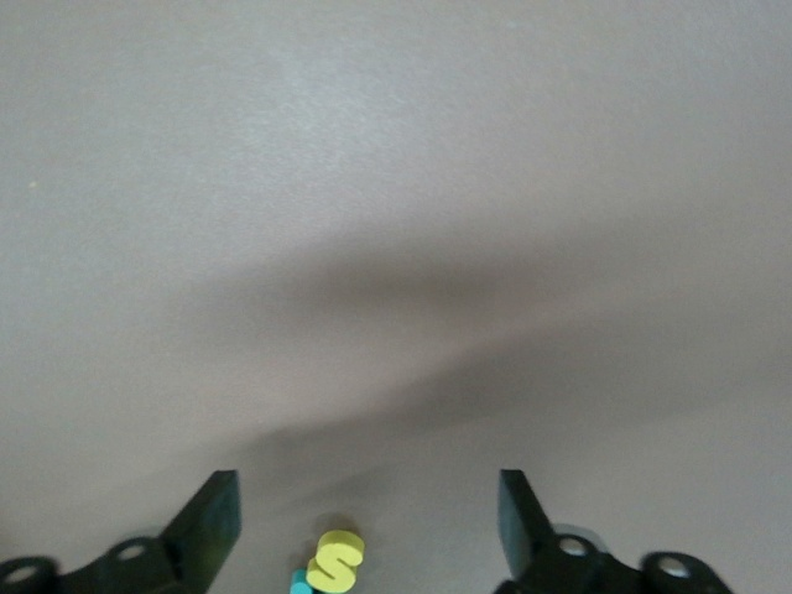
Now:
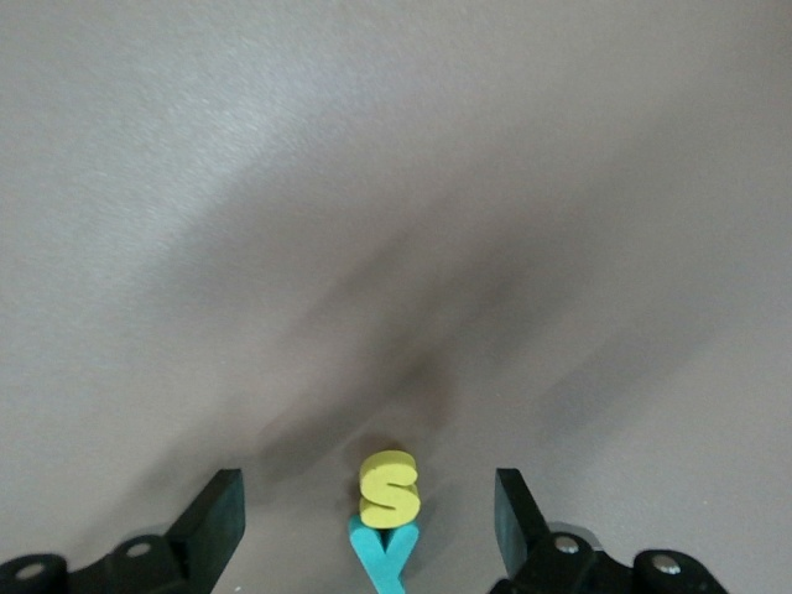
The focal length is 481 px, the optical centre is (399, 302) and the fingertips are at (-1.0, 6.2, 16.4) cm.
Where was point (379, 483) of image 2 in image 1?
[331, 555]
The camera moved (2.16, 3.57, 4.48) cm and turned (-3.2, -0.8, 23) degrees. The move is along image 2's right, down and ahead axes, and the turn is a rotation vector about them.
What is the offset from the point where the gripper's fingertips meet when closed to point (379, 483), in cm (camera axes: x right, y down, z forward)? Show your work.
In image 1: (331, 555)
Lens distortion: small
Without the rotation = (331, 555) rotated by (3.2, 0.8, -23) degrees = (435, 527)
Parallax in x = 435 - 379 = 56 px
Pixels from centre = 435 - 399 = 36 px
Depth = (focal length * move right - pixels from centre * move ahead) / parallax = (481 * 2.16 - 36 * 4.48) / 56 = (1038.96 - 161.28) / 56 = 877.68 / 56 = 15.7 cm
Right of the camera = (x - centre x) * depth / focal length = (379 - 399) * 15.7 / 481 = -0.7 cm
Down from the camera = (y - centre y) * depth / focal length = (483 - 302) * 15.7 / 481 = 5.9 cm
Offset = (right, down, depth) - fingertips = (-0.7, 5.9, 15.7) - (-1.0, 6.2, 16.4) = (0.3, -0.3, -0.7) cm
Between the fingers? yes
